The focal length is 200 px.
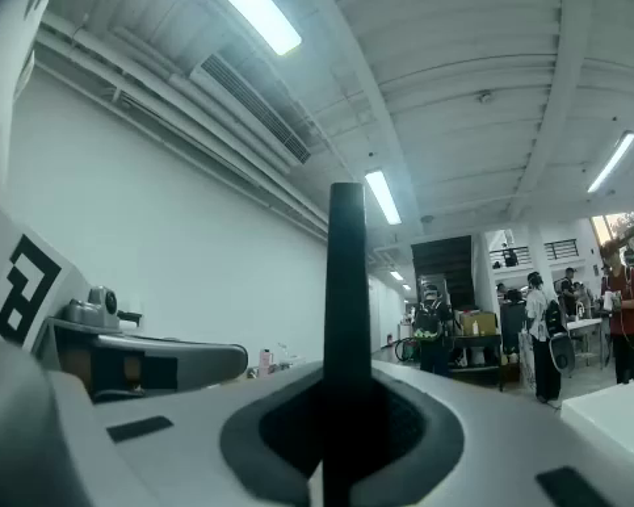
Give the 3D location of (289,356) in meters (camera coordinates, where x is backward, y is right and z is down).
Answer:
(-2.182, -0.351, 1.209)

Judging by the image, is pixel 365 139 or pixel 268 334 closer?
pixel 365 139

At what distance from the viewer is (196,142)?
1.634 meters

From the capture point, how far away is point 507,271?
535.1 cm

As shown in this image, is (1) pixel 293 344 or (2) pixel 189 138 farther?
(1) pixel 293 344

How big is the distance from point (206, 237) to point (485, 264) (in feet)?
13.585

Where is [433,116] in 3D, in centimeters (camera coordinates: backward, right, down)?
(-140.1, 100.6, -126.9)

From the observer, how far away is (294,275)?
2.621m

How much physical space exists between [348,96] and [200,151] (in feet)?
4.815

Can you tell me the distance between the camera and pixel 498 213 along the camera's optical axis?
2.569 m

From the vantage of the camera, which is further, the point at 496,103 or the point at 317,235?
the point at 317,235

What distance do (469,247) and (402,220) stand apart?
1.647 m

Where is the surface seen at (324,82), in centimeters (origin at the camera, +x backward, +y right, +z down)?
(-129.8, 1.7, -134.9)

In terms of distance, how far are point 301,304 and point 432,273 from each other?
3.045m

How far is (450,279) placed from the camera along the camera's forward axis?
3.878 meters

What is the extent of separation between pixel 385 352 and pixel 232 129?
5.352 metres

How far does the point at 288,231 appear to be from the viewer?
8.753 ft

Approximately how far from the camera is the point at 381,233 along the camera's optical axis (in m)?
3.677

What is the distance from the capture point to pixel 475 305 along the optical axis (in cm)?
346.5

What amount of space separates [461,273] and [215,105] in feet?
16.292

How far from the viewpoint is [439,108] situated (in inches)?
51.72
